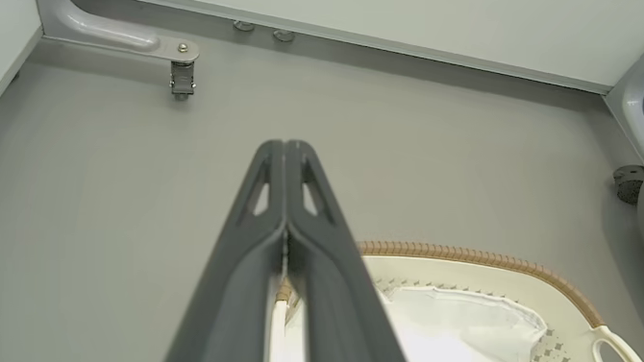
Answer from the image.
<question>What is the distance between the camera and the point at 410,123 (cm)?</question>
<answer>77.1 centimetres</answer>
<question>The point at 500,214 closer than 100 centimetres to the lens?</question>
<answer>yep</answer>
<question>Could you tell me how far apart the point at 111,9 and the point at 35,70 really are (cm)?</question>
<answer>18.2 centimetres</answer>
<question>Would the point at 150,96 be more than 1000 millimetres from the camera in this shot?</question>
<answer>nope</answer>
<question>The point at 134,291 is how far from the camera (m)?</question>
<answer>0.501 metres</answer>
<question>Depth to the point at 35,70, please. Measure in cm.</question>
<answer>63.3 centimetres</answer>
